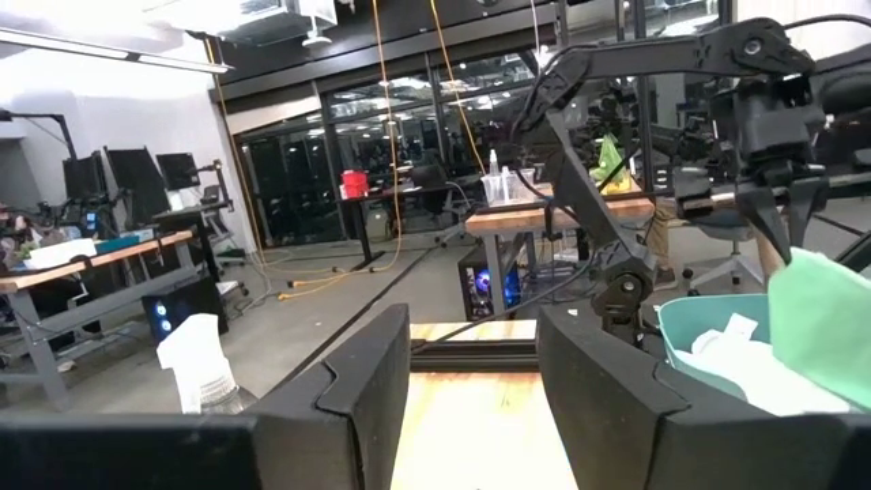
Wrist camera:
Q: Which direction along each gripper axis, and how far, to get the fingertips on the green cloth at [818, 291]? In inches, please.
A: Using the gripper's own axes, the move from the fingertips to the green cloth at [818, 291] is 13.1 inches to the right, 4.6 inches down and 10.4 inches forward.
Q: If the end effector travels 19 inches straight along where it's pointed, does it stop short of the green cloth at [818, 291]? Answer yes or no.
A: no
